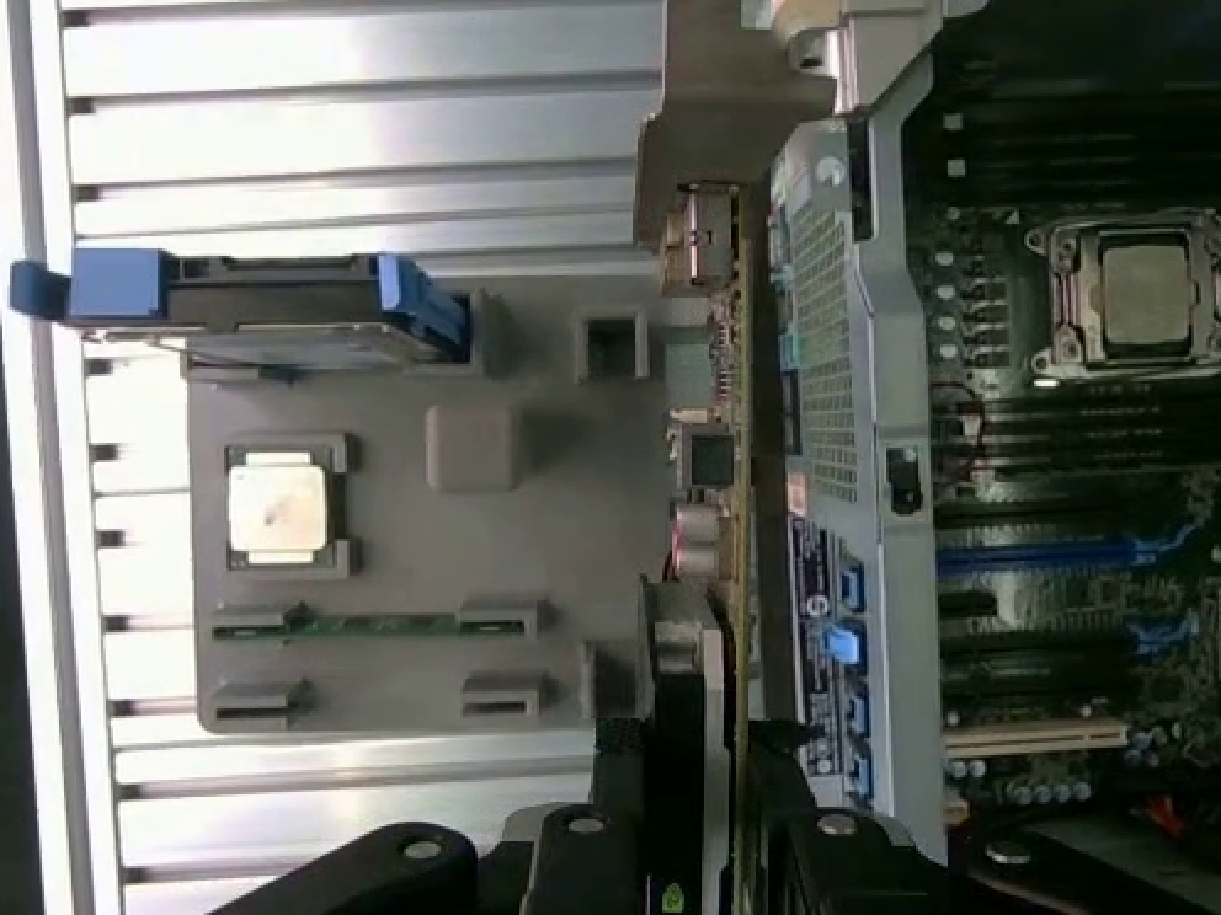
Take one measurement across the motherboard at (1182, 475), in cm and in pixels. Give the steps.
Physical size ~ 30.9 cm
Edge pixels: (1171, 100), (1191, 774)
Size in pixels = sqrt((1191 - 1171)**2 + (774 - 100)**2) = 674 px
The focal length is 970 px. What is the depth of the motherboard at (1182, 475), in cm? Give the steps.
Depth = focal length * physical size / size in pixels = 970 * 30.9 / 674 = 44.5 cm
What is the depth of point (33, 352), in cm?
44.9
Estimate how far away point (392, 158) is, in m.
0.452
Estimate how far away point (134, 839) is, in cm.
45.9
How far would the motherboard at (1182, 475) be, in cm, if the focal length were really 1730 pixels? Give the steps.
Depth = focal length * physical size / size in pixels = 1730 * 30.9 / 674 = 79.3 cm
